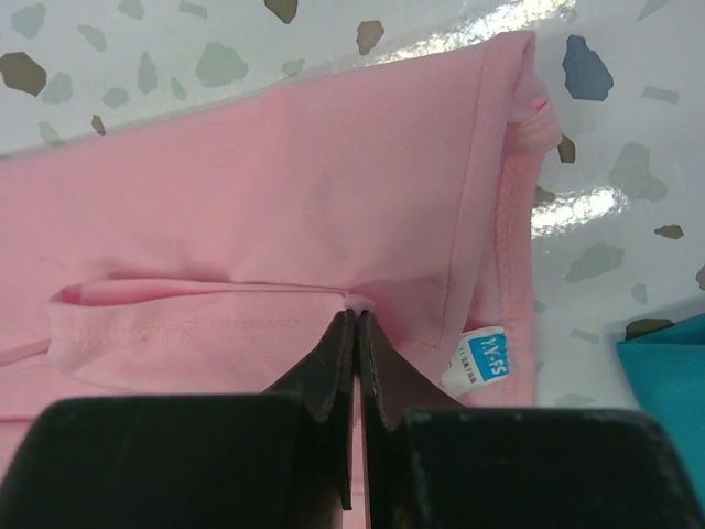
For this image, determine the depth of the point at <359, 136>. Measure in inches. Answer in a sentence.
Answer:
Measured from the camera, the point at <359, 136> is 5.8 in away.
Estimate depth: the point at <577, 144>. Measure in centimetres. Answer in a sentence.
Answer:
The depth of the point at <577, 144> is 14.3 cm.
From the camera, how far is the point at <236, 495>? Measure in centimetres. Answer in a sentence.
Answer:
The point at <236, 495> sits 2.9 cm from the camera.
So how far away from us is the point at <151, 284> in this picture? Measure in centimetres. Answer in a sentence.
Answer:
The distance from the camera to the point at <151, 284> is 18.8 cm.
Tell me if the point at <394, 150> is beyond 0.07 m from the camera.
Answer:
Yes
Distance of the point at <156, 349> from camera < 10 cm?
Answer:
No
